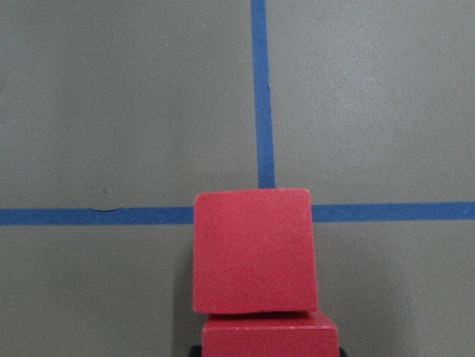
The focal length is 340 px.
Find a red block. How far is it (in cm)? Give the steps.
Pixel: (254, 258)
Edges: (250, 190), (255, 312)
Apparent size = sqrt((255 - 250)**2 + (312 - 190)**2) = 122 px
True size ~ 5.0 cm
Depth = focal length * true size / apparent size = 340 * 5.0 / 122 = 13.9 cm
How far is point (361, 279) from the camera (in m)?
0.183
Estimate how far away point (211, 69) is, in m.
0.222
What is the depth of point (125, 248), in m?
0.195
